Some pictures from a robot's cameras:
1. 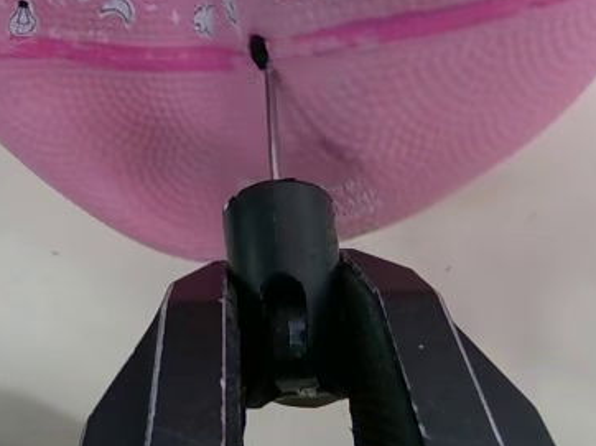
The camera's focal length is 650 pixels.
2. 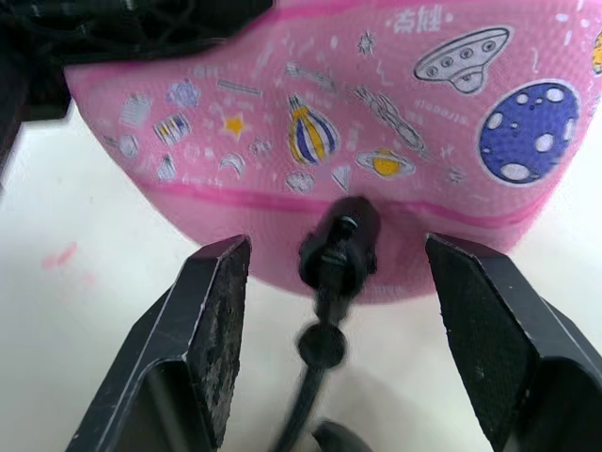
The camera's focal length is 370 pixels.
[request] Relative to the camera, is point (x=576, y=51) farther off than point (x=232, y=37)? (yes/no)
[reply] no
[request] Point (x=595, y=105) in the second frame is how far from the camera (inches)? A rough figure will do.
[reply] 3
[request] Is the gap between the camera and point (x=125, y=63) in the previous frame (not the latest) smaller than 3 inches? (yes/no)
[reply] no
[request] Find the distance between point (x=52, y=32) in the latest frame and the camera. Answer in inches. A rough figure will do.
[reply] 4
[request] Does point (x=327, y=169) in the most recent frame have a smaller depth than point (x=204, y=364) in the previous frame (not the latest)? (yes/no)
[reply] no
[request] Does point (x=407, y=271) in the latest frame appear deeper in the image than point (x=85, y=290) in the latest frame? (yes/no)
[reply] no
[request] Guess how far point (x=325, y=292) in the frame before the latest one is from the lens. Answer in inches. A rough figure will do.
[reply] 4
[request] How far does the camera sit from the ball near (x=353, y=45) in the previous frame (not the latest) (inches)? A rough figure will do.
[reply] 4
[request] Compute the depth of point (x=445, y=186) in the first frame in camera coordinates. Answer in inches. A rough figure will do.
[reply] 5
